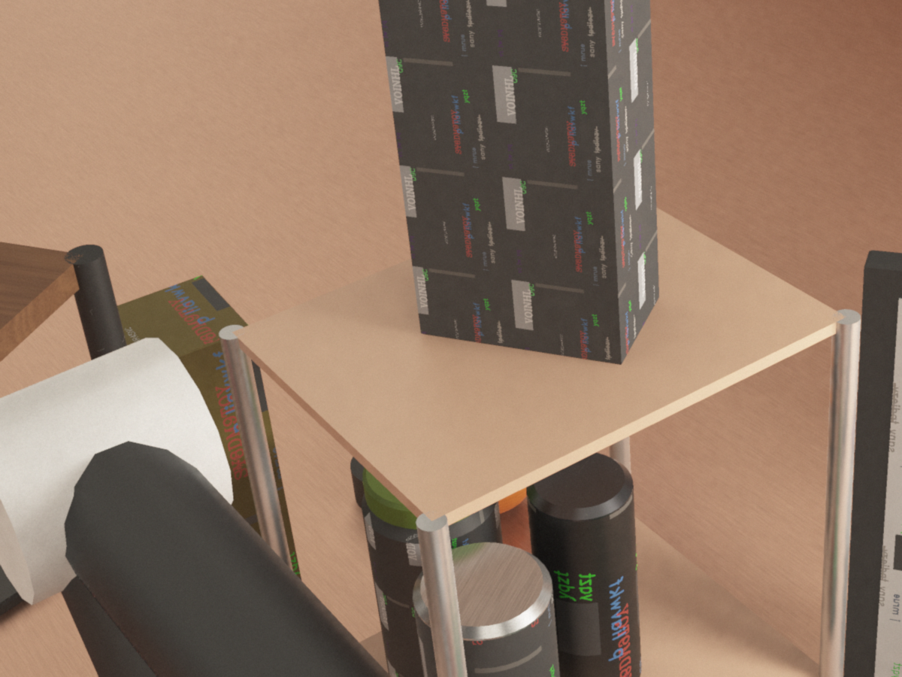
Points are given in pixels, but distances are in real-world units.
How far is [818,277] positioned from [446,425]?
1.873ft

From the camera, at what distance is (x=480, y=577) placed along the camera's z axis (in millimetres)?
775

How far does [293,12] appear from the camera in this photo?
172.0 cm

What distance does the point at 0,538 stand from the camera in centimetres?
52.8

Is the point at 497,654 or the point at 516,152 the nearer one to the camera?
the point at 516,152

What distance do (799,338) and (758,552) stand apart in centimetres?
26.1

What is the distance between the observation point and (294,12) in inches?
67.72

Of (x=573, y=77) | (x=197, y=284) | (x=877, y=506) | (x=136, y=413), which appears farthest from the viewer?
(x=197, y=284)

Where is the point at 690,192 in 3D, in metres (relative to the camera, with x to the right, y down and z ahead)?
(0.193, -0.117, 1.321)

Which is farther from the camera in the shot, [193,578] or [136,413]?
[136,413]

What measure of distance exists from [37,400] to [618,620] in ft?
1.309

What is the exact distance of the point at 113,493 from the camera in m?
0.499

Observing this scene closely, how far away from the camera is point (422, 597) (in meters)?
0.767

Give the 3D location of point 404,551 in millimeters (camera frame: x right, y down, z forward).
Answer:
(-23, 104, 805)

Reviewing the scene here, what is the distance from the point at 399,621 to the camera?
2.747ft

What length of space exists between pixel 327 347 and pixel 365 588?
0.819 ft

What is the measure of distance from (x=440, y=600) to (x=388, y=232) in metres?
0.677

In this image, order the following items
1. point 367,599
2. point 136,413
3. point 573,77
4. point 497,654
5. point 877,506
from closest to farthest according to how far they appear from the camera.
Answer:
point 877,506 < point 136,413 < point 573,77 < point 497,654 < point 367,599

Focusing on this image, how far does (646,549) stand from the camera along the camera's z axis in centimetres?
96.2

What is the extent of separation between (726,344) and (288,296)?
0.572 m

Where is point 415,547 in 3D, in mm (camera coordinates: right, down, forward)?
(-17, 102, 801)

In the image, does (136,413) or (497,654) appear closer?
(136,413)

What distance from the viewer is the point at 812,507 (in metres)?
0.988
